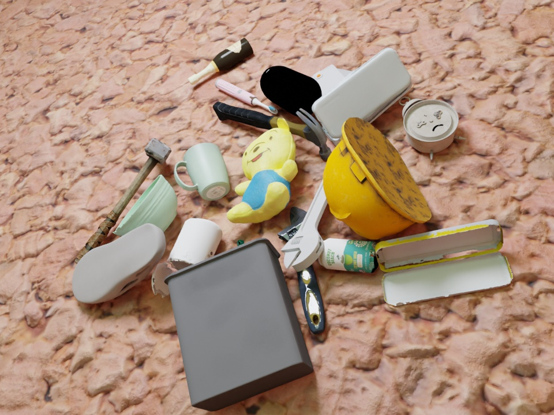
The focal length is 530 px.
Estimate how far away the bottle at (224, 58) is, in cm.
137.9
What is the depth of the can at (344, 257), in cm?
92.7
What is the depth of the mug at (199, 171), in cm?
111.8
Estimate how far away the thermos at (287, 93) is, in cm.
118.3
